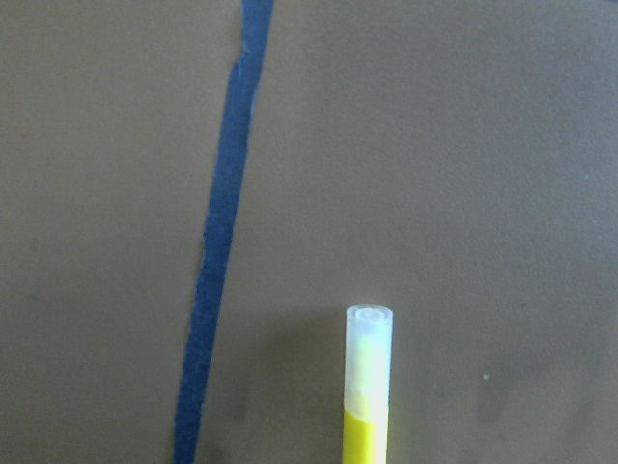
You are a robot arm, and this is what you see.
Operator: What's the 3D distance the point at (14, 105) to the point at (105, 362) (cm)?
Robot: 9.5 centimeters
Operator: What's the depth to the point at (204, 249) (cm)?
Robot: 15.6 centimeters
Operator: Give the depth of the point at (547, 313) relative to the camera. In cm, please.
Robot: 15.7 centimeters
Operator: Does the point at (14, 105) lie beyond 7 centimeters of the camera?
Robot: Yes
Operator: For this image, determine the depth of the point at (514, 188). In cm, please.
Robot: 14.9 centimeters
